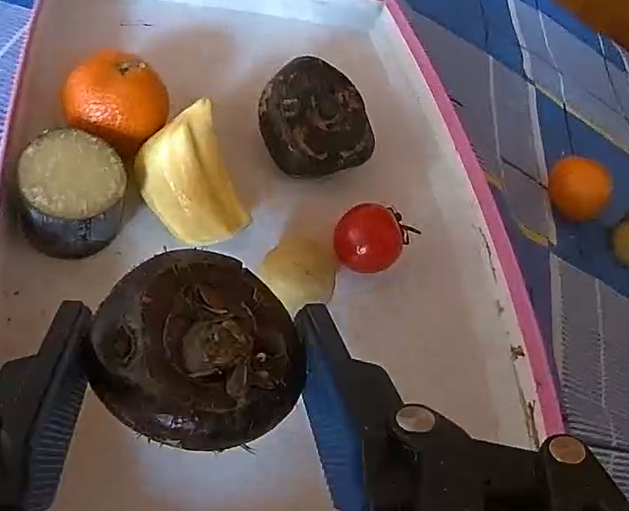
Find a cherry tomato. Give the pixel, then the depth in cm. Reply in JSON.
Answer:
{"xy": [369, 236], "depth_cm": 19.1}

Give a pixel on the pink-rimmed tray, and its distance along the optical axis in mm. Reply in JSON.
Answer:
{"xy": [473, 170], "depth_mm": 227}

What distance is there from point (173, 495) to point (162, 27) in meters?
0.209

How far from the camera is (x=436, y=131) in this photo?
9.67 inches

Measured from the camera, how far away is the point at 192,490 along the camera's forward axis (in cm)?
14.7

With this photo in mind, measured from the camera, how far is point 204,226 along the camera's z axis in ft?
0.570

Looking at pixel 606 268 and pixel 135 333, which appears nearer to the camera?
pixel 135 333

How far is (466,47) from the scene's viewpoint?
0.348 metres

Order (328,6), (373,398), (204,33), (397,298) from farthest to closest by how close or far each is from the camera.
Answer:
(328,6)
(204,33)
(397,298)
(373,398)

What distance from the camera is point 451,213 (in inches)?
9.38

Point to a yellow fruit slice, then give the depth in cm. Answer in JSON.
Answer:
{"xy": [190, 173], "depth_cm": 16.6}

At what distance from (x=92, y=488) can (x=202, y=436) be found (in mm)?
64

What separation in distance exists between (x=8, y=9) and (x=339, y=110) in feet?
0.562

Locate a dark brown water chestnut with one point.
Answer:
(196, 351)

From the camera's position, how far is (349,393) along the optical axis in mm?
92

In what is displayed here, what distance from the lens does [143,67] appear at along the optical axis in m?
0.172

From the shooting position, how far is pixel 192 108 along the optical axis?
16.9 cm

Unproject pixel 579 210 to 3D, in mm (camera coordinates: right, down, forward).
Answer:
(155, -20, 281)

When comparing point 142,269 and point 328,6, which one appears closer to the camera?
point 142,269

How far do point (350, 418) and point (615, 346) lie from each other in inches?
9.66

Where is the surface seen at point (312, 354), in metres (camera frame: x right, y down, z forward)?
(0.000, 0.020, 0.107)
